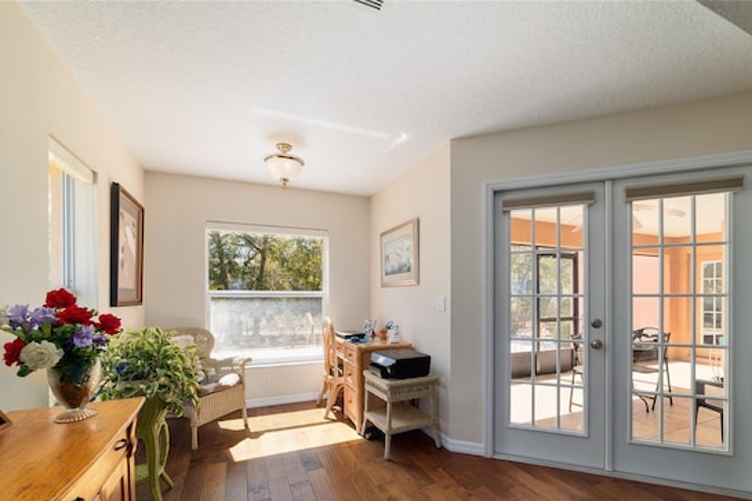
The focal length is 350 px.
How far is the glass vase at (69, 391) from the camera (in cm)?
124.8
